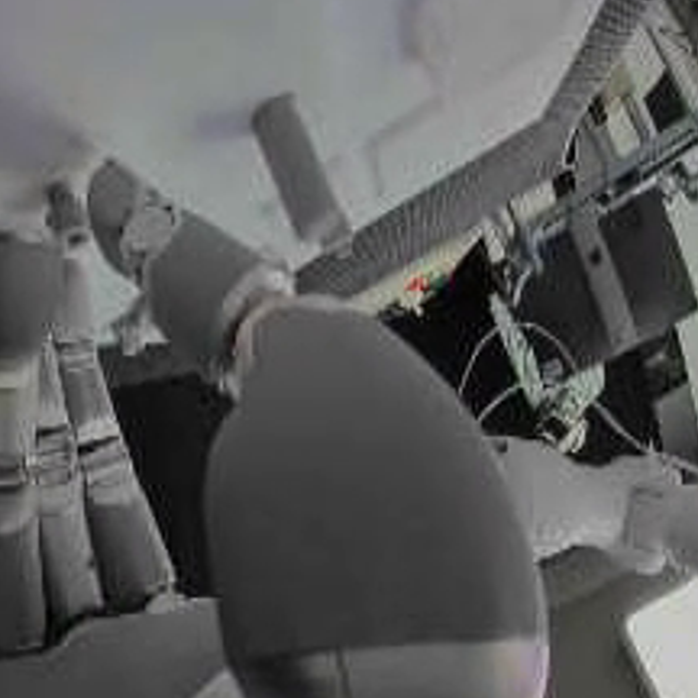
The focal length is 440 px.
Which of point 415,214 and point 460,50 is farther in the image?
point 415,214

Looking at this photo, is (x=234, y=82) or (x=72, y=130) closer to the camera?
(x=72, y=130)

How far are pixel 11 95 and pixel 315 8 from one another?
0.089 metres

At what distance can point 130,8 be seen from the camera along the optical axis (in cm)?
7.2

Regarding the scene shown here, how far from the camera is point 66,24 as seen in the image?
6.3cm

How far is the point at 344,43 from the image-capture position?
142mm

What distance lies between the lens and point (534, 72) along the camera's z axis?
273mm

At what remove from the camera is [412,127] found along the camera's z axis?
0.792 feet

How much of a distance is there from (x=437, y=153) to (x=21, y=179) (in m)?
0.279

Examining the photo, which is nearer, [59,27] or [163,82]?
[59,27]

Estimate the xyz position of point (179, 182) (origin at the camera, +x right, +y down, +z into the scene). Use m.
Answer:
(-0.058, -0.049, 0.141)

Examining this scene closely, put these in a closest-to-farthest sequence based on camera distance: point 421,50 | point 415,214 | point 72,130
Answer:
1. point 72,130
2. point 421,50
3. point 415,214

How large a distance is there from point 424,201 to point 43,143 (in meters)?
0.400

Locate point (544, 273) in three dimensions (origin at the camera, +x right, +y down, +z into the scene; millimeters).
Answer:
(612, -179, 1318)

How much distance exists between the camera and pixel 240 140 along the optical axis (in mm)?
141

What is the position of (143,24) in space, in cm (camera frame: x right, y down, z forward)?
(-4.1, -5.9, 7.7)

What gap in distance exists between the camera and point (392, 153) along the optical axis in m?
0.263

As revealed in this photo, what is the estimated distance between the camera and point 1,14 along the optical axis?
2.00 inches

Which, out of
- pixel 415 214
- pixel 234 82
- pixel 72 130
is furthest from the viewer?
pixel 415 214

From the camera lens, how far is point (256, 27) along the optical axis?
0.338 ft

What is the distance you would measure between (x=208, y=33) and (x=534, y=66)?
0.244 meters
